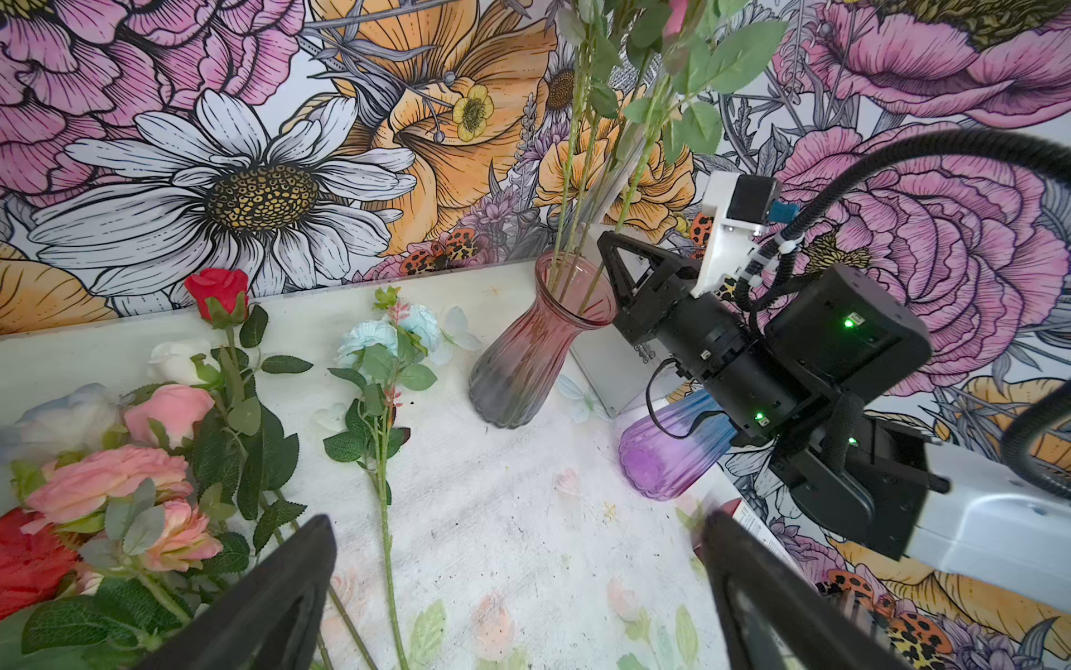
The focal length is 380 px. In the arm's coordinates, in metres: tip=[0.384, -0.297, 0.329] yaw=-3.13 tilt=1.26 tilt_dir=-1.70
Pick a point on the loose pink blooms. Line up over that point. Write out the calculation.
Loose pink blooms: pixel (110, 481)
Going straight down, the gripper lands at: (360, 654)
Offset right in the picture: about -0.186 m
Offset up in the picture: about 0.069 m
Picture right, in the arm's axes = (cos(yaw), sin(yaw)) = (cos(-3.13), sin(-3.13)) = (-1.000, -0.012)
Picture up, in the arm's axes = (-sin(yaw), cos(yaw)) = (0.012, -1.000)
Move = offset right * picture right + offset up * picture up = -0.186 * (-1.000, -0.012) + 0.069 * (0.012, -1.000) = (0.187, -0.067) m
New position = tip + move = (0.384, -0.297) + (0.187, -0.067) = (0.571, -0.364) m
Distance to move = sqrt(0.187^2 + (-0.067)^2) = 0.199 m
Lined up to begin with (within 0.02 m)? 0.199 >= 0.02, so no
